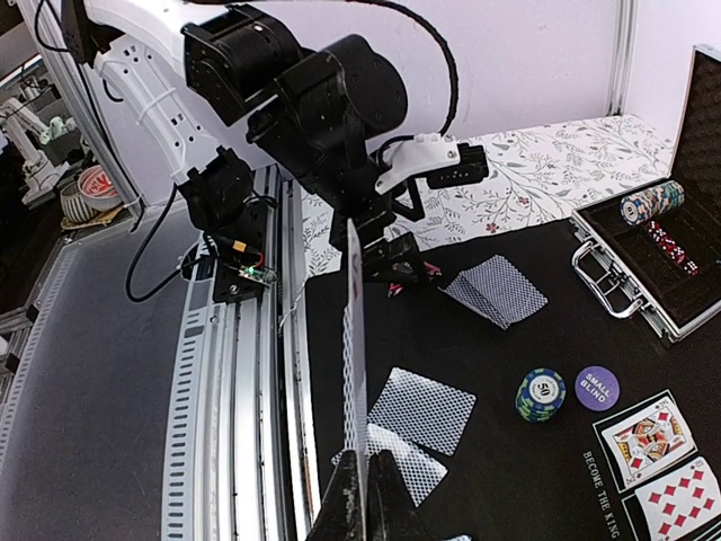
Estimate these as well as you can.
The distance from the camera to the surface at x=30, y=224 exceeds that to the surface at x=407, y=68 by 15.2 inches.
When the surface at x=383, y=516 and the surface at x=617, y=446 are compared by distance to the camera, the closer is the surface at x=383, y=516.
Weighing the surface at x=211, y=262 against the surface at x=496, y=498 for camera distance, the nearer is the surface at x=496, y=498.
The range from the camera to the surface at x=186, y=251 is 22.1 inches.
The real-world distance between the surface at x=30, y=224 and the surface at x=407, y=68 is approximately 51.4 inches.
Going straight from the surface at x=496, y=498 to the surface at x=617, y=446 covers 4.7 inches.
